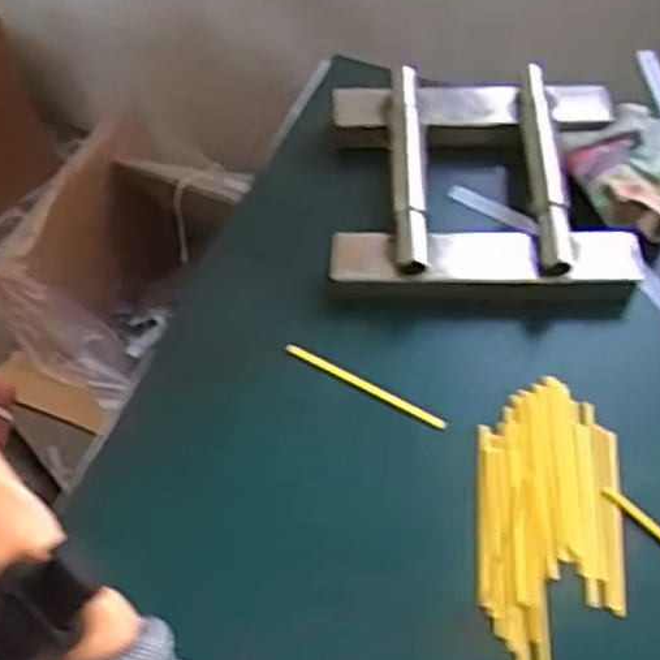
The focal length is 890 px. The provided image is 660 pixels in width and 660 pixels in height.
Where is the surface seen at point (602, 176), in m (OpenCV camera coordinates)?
(0.181, -0.102, 0.602)

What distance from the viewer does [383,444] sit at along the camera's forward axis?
52.6 centimetres

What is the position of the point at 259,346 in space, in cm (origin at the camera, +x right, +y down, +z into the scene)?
(-4.5, 1.1, 56.1)

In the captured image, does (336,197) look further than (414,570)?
Yes

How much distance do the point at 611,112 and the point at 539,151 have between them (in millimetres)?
88

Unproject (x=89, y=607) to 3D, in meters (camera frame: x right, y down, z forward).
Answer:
(-0.078, 0.090, 0.283)

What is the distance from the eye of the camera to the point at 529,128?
24.13 inches

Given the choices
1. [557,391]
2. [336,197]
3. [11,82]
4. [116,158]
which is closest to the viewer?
[557,391]

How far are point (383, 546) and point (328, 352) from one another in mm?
137

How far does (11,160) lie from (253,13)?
454 millimetres

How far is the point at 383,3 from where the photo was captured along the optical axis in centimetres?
139.4

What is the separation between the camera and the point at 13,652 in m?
0.28

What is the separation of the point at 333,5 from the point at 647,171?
0.90 meters

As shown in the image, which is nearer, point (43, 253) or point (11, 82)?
point (43, 253)

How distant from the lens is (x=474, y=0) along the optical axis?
4.501ft

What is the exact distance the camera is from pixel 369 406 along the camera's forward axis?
0.55 m

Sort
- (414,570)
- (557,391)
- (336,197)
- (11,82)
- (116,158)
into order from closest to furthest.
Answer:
(414,570) < (557,391) < (336,197) < (116,158) < (11,82)

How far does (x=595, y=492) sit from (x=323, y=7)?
1082 millimetres

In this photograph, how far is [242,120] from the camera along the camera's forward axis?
158.4 centimetres

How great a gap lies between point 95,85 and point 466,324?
1.11 metres

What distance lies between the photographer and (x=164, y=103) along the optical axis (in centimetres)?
156.4

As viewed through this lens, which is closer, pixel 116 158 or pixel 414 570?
pixel 414 570

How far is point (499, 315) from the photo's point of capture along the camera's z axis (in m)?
0.60
